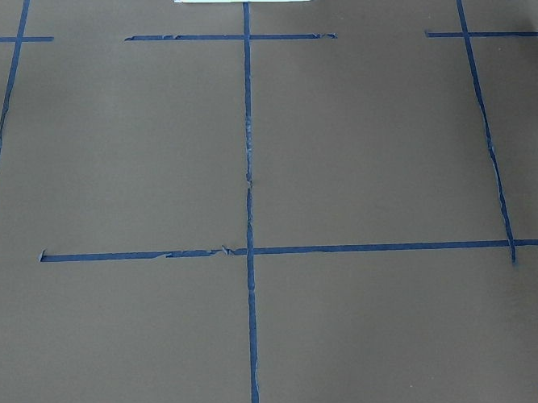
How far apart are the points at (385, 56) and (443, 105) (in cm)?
13.5
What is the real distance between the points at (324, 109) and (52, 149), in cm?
44.6
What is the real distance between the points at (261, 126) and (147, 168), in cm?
19.7
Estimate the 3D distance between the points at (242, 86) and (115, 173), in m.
0.256
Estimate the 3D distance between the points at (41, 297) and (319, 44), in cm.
61.4
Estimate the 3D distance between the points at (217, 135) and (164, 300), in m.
0.279
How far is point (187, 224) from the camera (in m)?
0.849
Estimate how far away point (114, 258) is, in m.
0.819
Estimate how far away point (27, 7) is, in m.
1.003
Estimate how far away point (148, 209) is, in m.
0.852
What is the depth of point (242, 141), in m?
0.915
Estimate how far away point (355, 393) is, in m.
0.758
